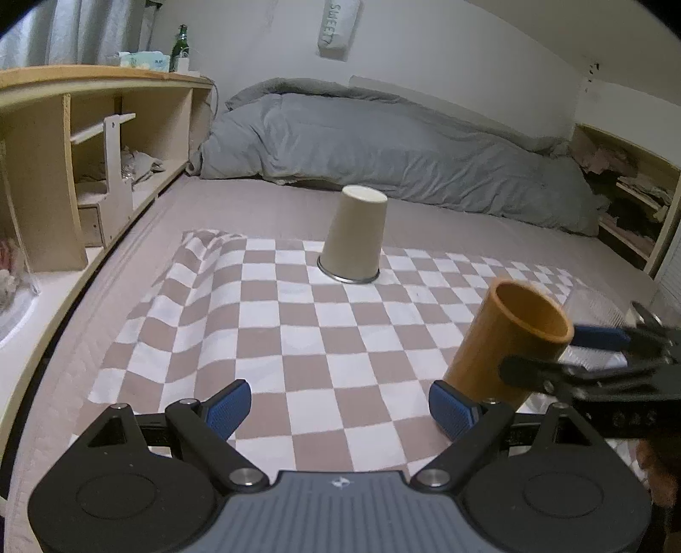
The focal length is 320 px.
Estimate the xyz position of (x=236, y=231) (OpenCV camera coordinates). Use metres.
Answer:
(-0.200, -0.150, 0.579)

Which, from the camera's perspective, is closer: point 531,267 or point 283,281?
point 283,281

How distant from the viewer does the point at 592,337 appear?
0.184 m

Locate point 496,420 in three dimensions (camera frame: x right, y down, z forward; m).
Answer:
(0.047, 0.033, 0.083)

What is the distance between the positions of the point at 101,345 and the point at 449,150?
1.228 m

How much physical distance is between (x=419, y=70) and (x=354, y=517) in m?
1.553

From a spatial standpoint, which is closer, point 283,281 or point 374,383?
point 374,383

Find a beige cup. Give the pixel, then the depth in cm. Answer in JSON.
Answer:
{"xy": [356, 236], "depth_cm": 37.0}

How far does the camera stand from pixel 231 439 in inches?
7.94

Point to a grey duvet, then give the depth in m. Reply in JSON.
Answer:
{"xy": [383, 145], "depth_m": 0.953}

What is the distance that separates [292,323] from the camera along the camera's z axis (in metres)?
0.308

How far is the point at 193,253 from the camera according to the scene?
42.3 cm

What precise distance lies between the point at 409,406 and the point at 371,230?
0.212 meters

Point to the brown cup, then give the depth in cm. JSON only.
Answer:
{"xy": [507, 345], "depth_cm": 17.7}

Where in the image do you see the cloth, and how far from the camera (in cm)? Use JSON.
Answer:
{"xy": [298, 323], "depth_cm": 31.0}

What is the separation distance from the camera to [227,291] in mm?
332

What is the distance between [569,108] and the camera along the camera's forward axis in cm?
122.8

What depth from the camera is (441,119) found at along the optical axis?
1.144 metres

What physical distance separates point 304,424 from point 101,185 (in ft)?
1.637

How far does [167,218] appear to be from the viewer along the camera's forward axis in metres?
0.562
